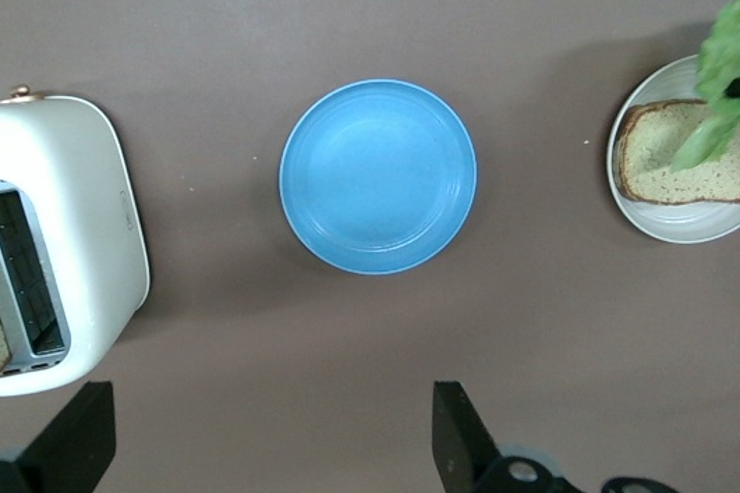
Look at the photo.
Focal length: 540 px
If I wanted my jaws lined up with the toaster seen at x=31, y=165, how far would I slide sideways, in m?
Maybe 0.19m to the left.
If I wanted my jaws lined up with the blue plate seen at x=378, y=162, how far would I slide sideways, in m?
Maybe 0.08m to the right.
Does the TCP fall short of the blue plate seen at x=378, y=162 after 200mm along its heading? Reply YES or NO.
YES
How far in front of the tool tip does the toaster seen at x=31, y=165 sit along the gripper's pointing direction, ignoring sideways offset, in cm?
Around 23cm forward.
